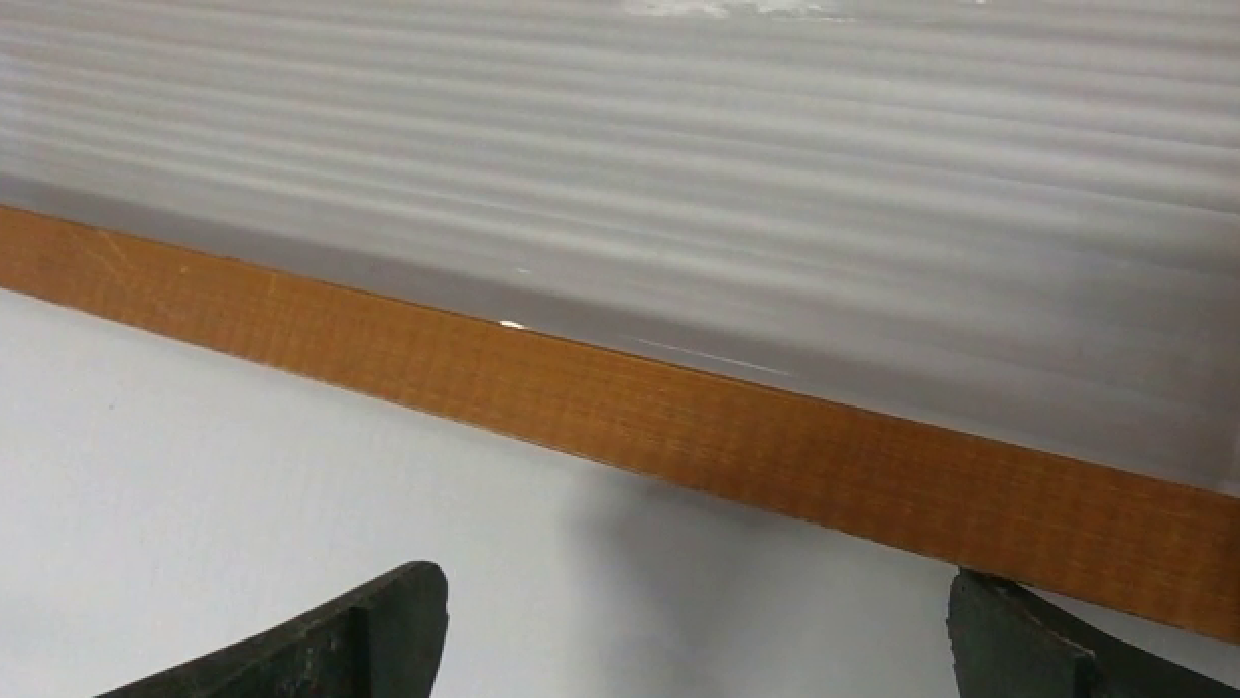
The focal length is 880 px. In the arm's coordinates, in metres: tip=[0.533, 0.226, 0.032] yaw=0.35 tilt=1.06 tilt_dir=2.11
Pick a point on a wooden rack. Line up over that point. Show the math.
Wooden rack: at (664, 424)
Going straight down, the gripper lands at: (727, 593)
Offset right in the picture ≈ -0.001 m
Offset up in the picture ≈ 0.026 m
Picture right, in the arm's axes = (cos(yaw), sin(yaw)) = (cos(0.35), sin(0.35)) = (0.939, 0.343)
Picture up, in the arm's axes = (-sin(yaw), cos(yaw)) = (-0.343, 0.939)
Move = offset right × picture right + offset up × picture up = -0.001 × (0.939, 0.343) + 0.026 × (-0.343, 0.939) = (-0.010, 0.024) m
Target = tip + move = (0.533, 0.226) + (-0.010, 0.024) = (0.523, 0.250) m
Length of the move = √((-0.010)² + 0.024²) = 0.026 m
Already lined up (within 0.02 m)? 0.026 ≥ 0.02, so no
